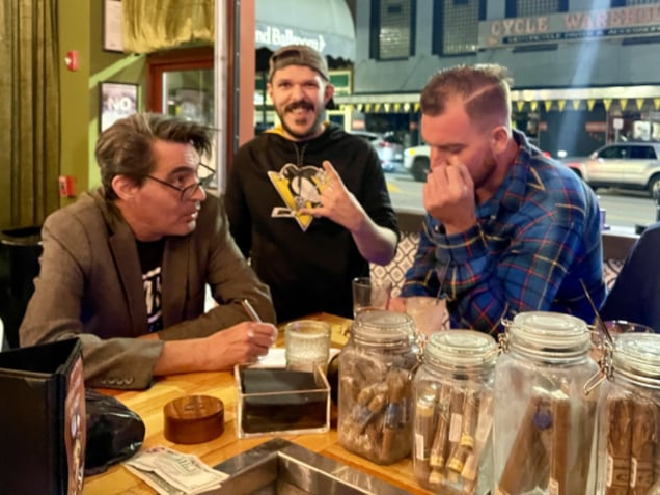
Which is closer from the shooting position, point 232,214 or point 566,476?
point 566,476

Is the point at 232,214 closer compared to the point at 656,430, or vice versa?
the point at 656,430

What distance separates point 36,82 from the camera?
4.08m

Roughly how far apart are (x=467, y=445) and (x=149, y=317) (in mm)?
1039

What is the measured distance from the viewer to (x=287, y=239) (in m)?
2.20

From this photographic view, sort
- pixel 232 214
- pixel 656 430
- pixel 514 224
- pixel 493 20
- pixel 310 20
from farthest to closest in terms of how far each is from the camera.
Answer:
1. pixel 310 20
2. pixel 493 20
3. pixel 232 214
4. pixel 514 224
5. pixel 656 430

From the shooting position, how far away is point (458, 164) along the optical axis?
60.3 inches

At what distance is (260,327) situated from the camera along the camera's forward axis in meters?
1.45

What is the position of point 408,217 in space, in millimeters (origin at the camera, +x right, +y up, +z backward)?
(358, 137, -2971)

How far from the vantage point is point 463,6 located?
10.1 feet

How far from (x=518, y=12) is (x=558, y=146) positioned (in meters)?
0.70

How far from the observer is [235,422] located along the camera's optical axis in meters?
1.14

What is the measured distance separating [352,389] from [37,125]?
372 centimetres

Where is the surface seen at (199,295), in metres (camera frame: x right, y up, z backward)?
(-0.35, -0.13, -1.77)

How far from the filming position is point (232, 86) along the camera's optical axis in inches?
133

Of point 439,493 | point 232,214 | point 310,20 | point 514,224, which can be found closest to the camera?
point 439,493

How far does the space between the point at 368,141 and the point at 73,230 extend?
1.11 metres

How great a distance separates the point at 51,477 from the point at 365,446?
1.44 ft

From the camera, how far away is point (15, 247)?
364cm

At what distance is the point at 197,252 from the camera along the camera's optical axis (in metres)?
1.74

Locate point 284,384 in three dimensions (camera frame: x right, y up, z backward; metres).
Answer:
(-0.08, -0.24, -1.14)

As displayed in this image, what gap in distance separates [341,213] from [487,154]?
527mm

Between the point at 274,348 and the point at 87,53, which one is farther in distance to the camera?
the point at 87,53
